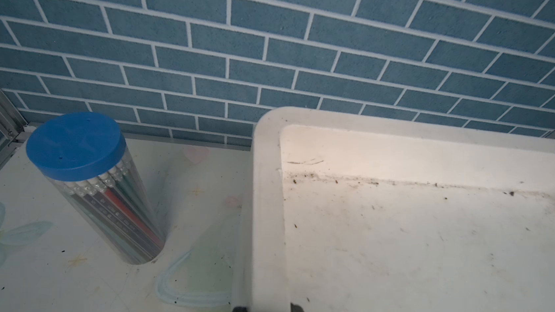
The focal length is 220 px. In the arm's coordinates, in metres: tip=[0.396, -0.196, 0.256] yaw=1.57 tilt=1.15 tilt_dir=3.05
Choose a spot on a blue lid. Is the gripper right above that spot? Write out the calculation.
Blue lid: at (79, 146)
Where the gripper would land: (266, 308)
Offset right in the image ≈ -0.150 m
Offset up in the image ≈ 0.120 m
Image right, in the arm's axes = (cos(yaw), sin(yaw)) = (cos(1.57), sin(1.57)) = (0.001, 1.000)
Image up, in the arm's axes = (-sin(yaw), cos(yaw)) = (-1.000, 0.001)
Move = offset right × image right + offset up × image up = -0.150 × (0.001, 1.000) + 0.120 × (-1.000, 0.001) = (-0.120, -0.150) m
New position = tip + move = (0.396, -0.196) + (-0.120, -0.150) = (0.276, -0.346) m
Length of the move = √((-0.120)² + (-0.150)²) = 0.192 m
Lined up (within 0.02 m)? 0.192 ≥ 0.02, so no
